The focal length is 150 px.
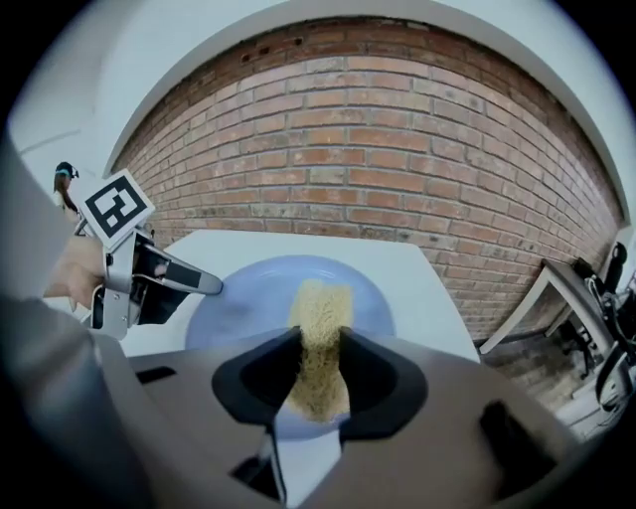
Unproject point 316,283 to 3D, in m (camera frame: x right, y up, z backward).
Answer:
(-0.003, -0.023, -0.119)

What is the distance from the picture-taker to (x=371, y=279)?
0.282 meters

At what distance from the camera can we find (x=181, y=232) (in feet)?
2.458

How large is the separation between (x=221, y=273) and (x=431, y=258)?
26.44 inches

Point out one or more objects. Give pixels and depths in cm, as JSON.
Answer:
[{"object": "plate", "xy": [249, 299], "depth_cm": 22.4}, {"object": "sponge", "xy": [320, 329], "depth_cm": 10.3}]

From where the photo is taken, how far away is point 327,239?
1.394ft

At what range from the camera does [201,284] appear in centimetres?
15.6

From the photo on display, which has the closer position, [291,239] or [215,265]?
[215,265]

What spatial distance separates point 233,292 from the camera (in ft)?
0.702

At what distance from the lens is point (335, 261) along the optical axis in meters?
0.272

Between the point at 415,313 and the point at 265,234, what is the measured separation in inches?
17.54

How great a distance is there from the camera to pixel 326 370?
10.1 centimetres

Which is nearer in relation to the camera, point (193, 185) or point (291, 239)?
point (291, 239)

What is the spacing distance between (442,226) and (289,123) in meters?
0.600

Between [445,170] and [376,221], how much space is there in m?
0.276

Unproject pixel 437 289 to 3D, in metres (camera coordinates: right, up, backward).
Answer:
(0.223, -0.066, -0.239)

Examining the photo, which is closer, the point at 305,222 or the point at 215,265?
the point at 215,265

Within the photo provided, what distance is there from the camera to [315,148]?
0.403 m
